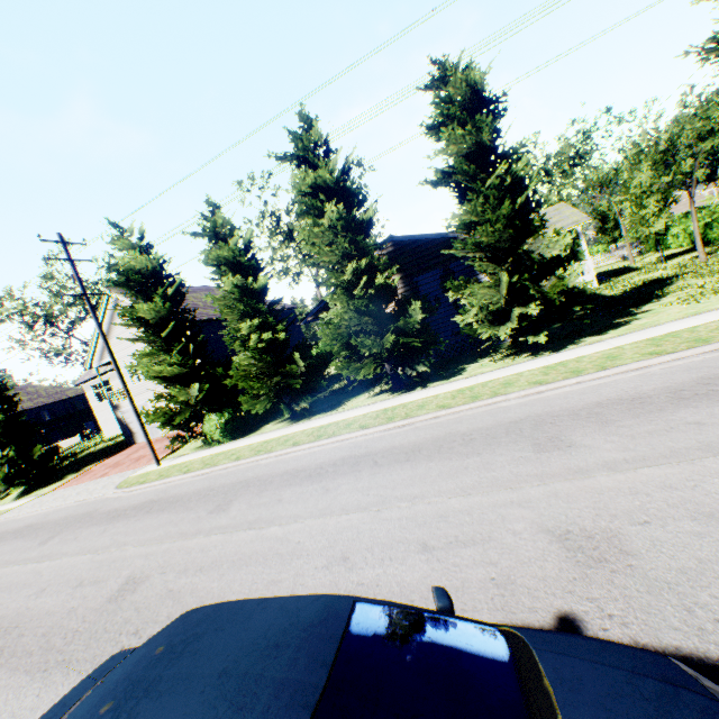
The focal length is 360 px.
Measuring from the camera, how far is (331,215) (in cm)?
1396

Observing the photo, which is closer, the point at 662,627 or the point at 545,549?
the point at 662,627

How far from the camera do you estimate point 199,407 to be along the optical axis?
1827cm

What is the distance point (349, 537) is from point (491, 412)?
501cm

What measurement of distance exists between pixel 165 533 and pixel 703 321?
15236 millimetres

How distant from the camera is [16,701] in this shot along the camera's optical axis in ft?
16.3

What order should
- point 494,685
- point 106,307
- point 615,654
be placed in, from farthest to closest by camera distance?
1. point 106,307
2. point 615,654
3. point 494,685

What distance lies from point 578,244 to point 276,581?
12611 mm

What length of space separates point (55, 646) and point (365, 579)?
550cm

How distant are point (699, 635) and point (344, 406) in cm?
1406

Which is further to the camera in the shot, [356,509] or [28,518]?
[28,518]

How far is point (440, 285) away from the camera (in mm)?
17641

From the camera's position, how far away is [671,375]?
7527mm

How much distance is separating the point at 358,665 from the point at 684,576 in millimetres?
3340

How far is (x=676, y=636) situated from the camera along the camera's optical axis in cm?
289

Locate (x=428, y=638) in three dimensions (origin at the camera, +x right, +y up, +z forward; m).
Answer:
(0.41, -1.67, 2.15)

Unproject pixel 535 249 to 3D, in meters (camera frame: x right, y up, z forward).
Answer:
(5.92, 3.69, 12.11)

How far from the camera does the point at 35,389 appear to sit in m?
57.4

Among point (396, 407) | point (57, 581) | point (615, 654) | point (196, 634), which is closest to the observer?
point (615, 654)

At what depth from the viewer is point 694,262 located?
20.3m

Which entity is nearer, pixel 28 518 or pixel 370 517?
pixel 370 517

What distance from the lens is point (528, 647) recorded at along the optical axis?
7.06ft

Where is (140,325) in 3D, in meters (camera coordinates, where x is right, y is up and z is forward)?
(-11.09, 1.74, 18.25)
